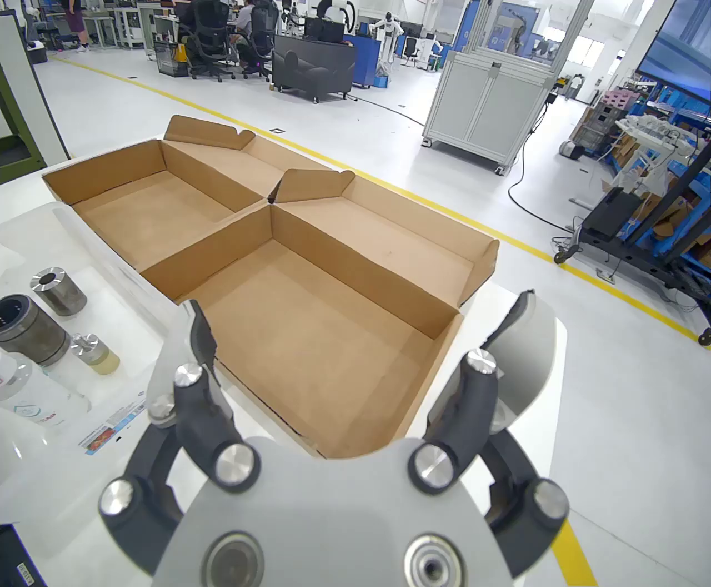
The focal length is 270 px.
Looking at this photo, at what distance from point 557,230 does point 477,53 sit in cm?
150.8

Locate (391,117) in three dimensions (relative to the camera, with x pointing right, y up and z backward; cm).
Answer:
(53.3, 196.2, -311.0)

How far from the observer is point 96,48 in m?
4.113

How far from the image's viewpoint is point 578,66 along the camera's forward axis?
424.9 cm

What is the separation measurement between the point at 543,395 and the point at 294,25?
4.172m

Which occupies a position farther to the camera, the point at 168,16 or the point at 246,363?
the point at 168,16

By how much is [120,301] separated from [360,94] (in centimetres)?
433.9

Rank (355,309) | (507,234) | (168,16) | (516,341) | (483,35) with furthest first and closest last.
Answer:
(168,16) > (483,35) > (507,234) > (355,309) > (516,341)

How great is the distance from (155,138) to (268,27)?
398.5 centimetres

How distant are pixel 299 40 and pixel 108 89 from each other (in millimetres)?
2098

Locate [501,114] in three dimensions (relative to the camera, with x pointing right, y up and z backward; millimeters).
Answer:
(1249, 1342, -2037)

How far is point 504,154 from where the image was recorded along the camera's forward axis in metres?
2.192

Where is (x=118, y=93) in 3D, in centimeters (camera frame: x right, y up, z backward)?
(-235.4, 195.1, -254.9)

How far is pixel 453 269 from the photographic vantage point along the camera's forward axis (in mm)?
420

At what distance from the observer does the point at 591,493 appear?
77.8cm

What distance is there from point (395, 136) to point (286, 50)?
5.442 ft

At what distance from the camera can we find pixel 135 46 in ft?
13.134

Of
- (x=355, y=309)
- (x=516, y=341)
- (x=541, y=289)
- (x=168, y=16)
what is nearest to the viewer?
(x=516, y=341)

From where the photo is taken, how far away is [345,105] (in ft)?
10.566

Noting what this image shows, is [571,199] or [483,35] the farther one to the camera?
[571,199]

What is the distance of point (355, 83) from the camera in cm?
388.9

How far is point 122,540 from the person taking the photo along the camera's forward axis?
5.5cm

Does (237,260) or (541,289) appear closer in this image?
(237,260)
